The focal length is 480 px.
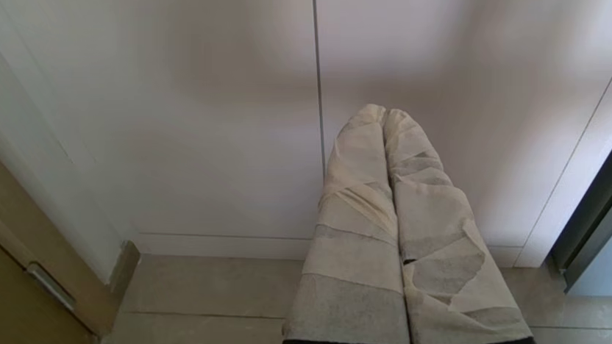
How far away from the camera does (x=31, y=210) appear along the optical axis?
0.79 meters

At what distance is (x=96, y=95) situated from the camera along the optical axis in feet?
2.59

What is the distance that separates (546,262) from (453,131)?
0.56m

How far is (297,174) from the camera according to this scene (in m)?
0.92

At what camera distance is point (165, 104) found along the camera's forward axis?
79.5cm

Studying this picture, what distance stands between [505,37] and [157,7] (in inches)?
19.05

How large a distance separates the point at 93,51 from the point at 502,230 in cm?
86.1

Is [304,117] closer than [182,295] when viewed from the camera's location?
Yes

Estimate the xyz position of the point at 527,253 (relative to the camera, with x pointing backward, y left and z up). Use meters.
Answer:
(-1.086, -0.517, -0.190)

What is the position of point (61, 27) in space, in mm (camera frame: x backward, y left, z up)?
(-688, 343, 205)

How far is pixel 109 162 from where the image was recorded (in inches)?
36.23

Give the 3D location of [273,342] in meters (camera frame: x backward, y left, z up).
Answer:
(-1.037, 0.067, -0.362)

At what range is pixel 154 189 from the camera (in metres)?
0.98

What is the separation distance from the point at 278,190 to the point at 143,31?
0.40m

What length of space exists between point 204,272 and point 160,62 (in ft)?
1.95

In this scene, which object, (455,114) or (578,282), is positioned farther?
(578,282)

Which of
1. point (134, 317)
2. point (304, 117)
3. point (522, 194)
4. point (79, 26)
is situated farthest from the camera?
point (134, 317)

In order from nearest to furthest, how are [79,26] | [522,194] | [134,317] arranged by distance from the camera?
[79,26]
[522,194]
[134,317]

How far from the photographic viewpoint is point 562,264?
107.0 centimetres

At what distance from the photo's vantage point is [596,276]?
3.265 ft

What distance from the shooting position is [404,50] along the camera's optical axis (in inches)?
26.56

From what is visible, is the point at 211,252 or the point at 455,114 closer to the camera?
the point at 455,114

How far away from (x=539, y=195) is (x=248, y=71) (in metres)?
0.61
